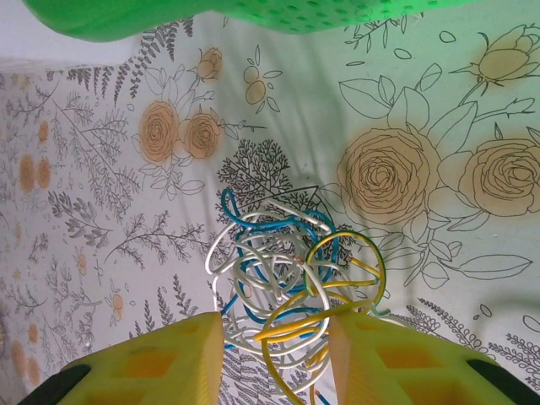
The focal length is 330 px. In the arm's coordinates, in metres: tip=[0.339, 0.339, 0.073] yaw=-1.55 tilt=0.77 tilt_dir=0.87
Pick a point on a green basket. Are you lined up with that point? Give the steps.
Green basket: pixel (93, 20)
Where the gripper would land, going straight down: (350, 291)
Gap right in the image ≈ -0.019 m
Gap up in the image ≈ 0.075 m
Image right, in the arm's axes = (cos(yaw), sin(yaw)) = (cos(-1.55), sin(-1.55)) = (0.021, -1.000)
Image up, in the arm's axes = (-sin(yaw), cos(yaw)) = (1.000, 0.021)
Move = gap right × image right + gap up × image up = -0.019 × (0.021, -1.000) + 0.075 × (1.000, 0.021) = (0.075, 0.021) m
Target = tip + move = (0.339, 0.339) + (0.075, 0.021) = (0.414, 0.360) m
Distance to move = √(0.075² + 0.021²) = 0.078 m
Lined up (within 0.02 m)? 0.078 ≥ 0.02, so no
